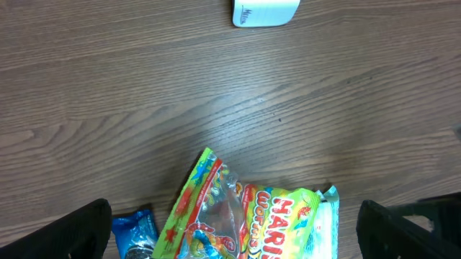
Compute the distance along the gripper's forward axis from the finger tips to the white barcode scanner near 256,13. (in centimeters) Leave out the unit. 28.8
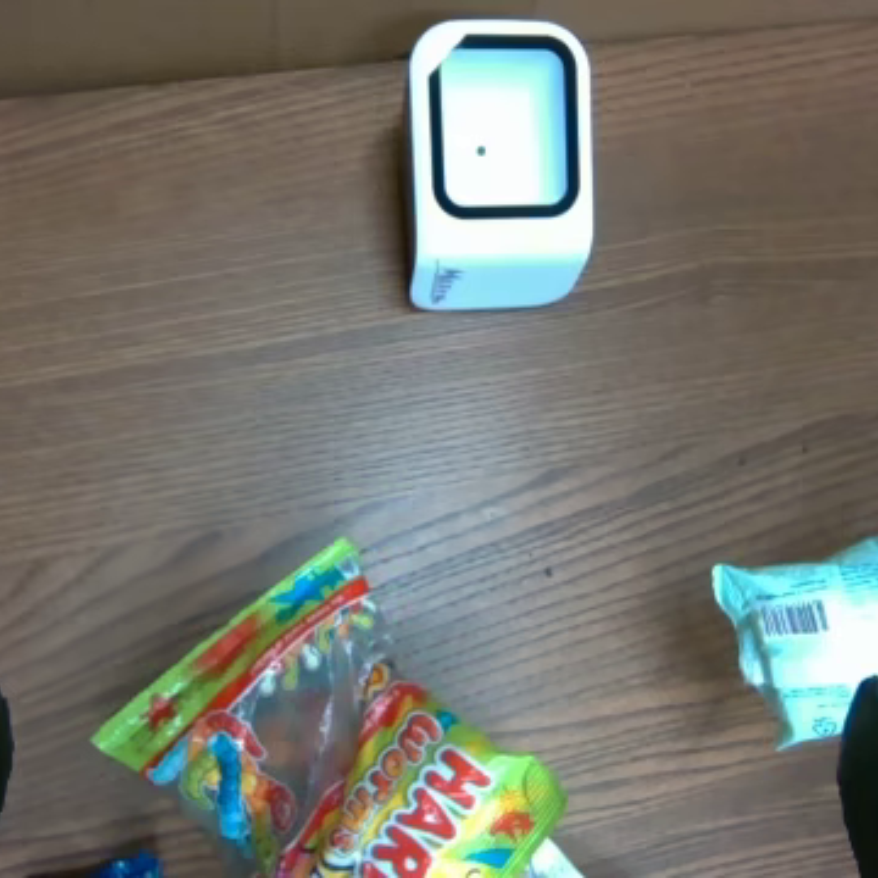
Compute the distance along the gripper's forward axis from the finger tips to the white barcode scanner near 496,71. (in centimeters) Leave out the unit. 34.2
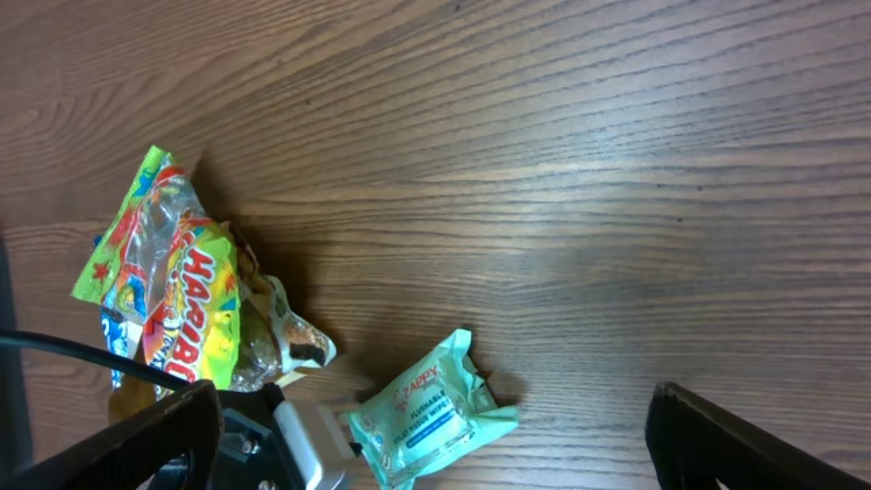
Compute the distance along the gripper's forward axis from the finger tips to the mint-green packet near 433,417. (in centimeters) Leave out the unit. 13.6
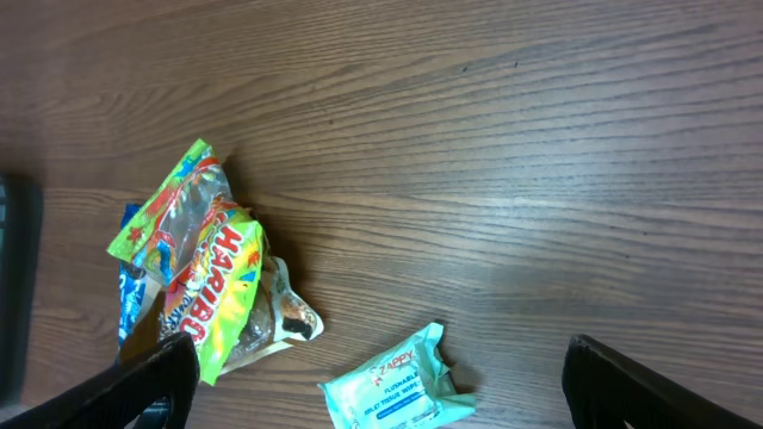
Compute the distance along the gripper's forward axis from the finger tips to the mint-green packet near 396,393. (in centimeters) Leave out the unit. 13.7
